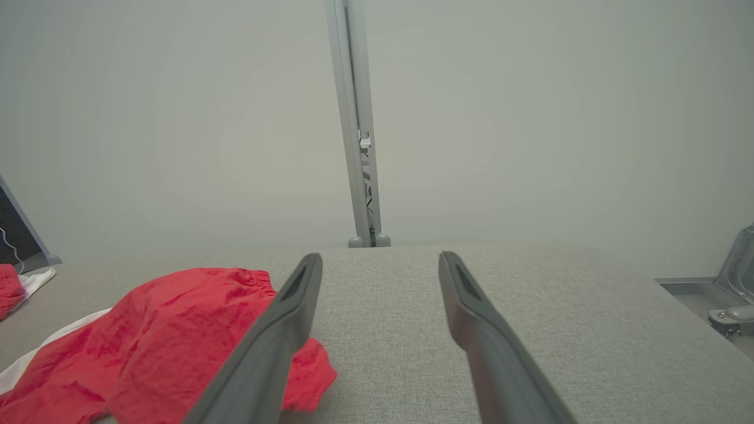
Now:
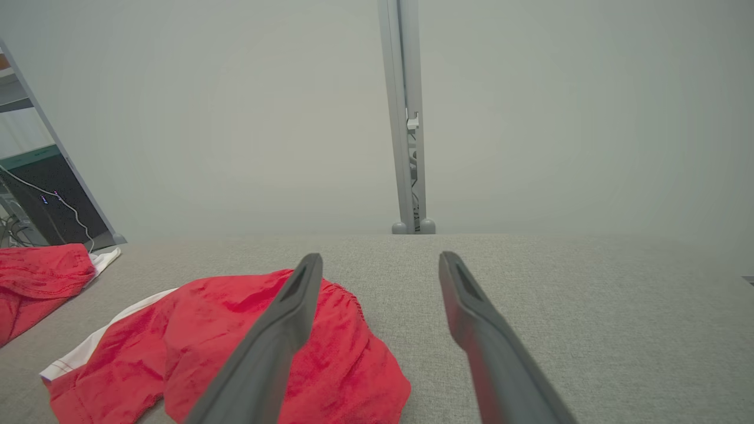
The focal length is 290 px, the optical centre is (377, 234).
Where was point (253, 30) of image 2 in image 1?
[206, 48]
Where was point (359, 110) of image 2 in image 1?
[313, 128]
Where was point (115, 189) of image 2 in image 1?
[50, 205]
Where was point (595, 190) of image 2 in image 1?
[531, 204]
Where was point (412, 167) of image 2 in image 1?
[367, 184]
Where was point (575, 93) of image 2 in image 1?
[509, 119]
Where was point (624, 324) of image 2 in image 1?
[546, 321]
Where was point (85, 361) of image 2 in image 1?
[11, 387]
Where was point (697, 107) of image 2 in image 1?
[612, 131]
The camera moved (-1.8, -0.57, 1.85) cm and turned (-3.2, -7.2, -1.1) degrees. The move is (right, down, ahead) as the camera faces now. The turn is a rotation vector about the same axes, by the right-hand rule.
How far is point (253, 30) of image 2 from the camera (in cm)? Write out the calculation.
In image 1: (206, 48)
Lens distortion: small
Without the rotation = (206, 48) rotated by (3.2, 7.2, 1.1) degrees = (250, 34)
Shift in y = 34 - 30 = 4 px, too small to triangulate
Depth: about 59.6 cm
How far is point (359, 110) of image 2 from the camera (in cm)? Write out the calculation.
In image 1: (313, 128)
Lens distortion: small
Without the rotation = (313, 128) rotated by (3.2, 7.2, 1.1) degrees = (352, 111)
Shift in x = 352 - 359 = -7 px, too small to triangulate
Depth: about 63.8 cm
